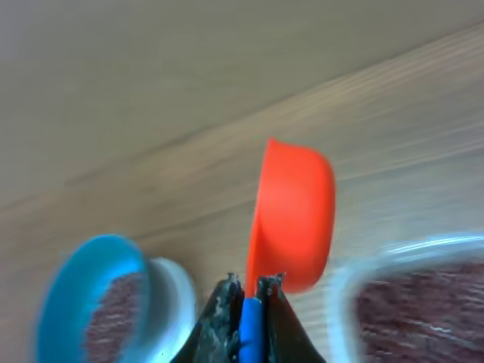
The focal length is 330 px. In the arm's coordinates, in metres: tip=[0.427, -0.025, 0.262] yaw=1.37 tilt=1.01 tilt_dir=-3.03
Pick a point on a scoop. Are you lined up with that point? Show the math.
Scoop: at (291, 215)
Going straight down, the gripper lands at: (381, 340)
Error right in the picture ~ 0.008 m, after correcting for the viewing angle (in raw pixels, the point is left of the landing spot)
Error up in the picture ~ 0.028 m
Picture right, in the arm's axes = (cos(yaw), sin(yaw)) = (cos(1.37), sin(1.37)) = (0.199, 0.980)
Picture up, in the arm's axes = (-sin(yaw), cos(yaw)) = (-0.980, 0.199)
Move = error right * picture right + error up * picture up = 0.008 * (0.199, 0.980) + 0.028 * (-0.980, 0.199) = (-0.026, 0.013) m
New position = tip + move = (0.427, -0.025) + (-0.026, 0.013) = (0.401, -0.012) m
Length of the move = sqrt((-0.026)**2 + 0.013**2) = 0.029 m
Lined up (within 0.02 m)? 0.029 >= 0.02, so no
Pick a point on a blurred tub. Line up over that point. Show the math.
Blurred tub: at (426, 249)
Going straight down, the gripper lands at: (381, 340)
Error right in the picture ~ 0.050 m
Error up in the picture ~ 0.062 m
Picture right, in the arm's axes = (cos(yaw), sin(yaw)) = (cos(1.37), sin(1.37)) = (0.199, 0.980)
Picture up, in the arm's axes = (-sin(yaw), cos(yaw)) = (-0.980, 0.199)
Move = error right * picture right + error up * picture up = 0.050 * (0.199, 0.980) + 0.062 * (-0.980, 0.199) = (-0.051, 0.061) m
New position = tip + move = (0.427, -0.025) + (-0.051, 0.061) = (0.376, 0.036) m
Length of the move = sqrt((-0.051)**2 + 0.061**2) = 0.080 m
Already lined up (within 0.02 m)? 0.080 >= 0.02, so no
